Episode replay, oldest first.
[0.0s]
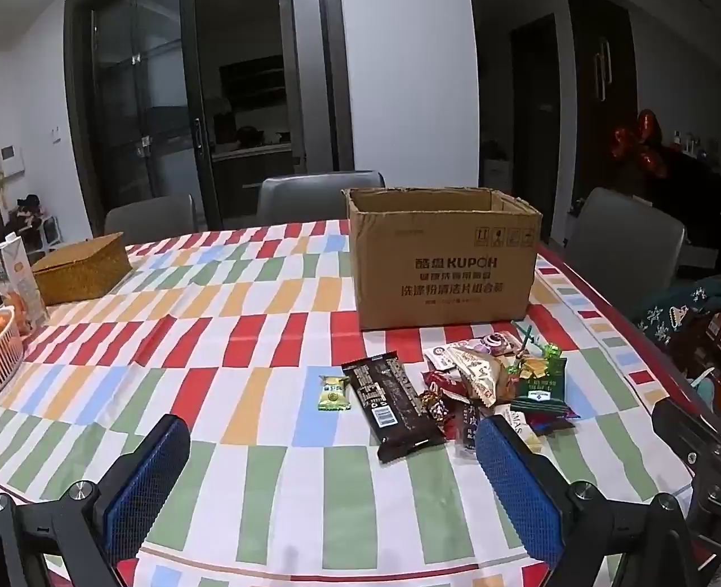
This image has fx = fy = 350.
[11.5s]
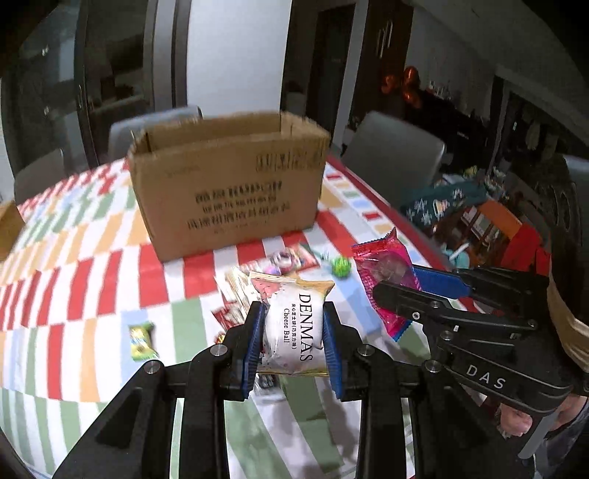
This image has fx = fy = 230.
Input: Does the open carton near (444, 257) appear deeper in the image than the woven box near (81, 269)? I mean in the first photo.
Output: no
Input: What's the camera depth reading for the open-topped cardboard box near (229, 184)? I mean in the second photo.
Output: 23.4 cm
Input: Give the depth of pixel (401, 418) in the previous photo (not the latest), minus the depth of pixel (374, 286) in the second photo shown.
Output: 14.8 cm
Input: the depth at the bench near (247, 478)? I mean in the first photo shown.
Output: 24.7 cm
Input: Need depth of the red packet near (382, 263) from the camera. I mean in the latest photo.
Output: 14.1 cm
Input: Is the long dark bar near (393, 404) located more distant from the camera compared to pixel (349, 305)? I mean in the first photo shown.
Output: no
